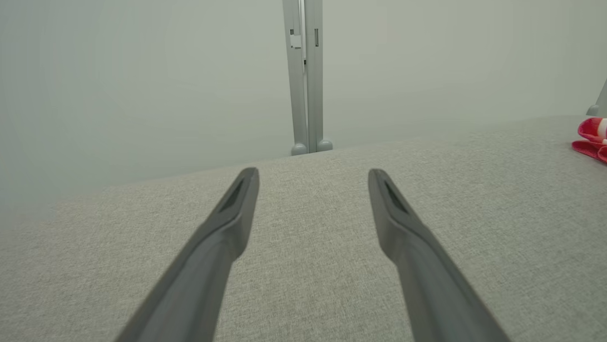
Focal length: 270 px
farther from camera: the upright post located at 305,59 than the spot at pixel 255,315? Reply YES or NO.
YES.
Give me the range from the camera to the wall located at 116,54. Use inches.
Its depth is about 19.7 inches.
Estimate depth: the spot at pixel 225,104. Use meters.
The camera is 0.599 meters from the spot at pixel 225,104.
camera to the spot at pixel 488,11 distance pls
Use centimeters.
Close to 62.0 centimeters.
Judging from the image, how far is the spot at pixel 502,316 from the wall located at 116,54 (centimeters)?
I get 66.6 centimeters.
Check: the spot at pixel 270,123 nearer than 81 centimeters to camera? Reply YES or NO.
YES.
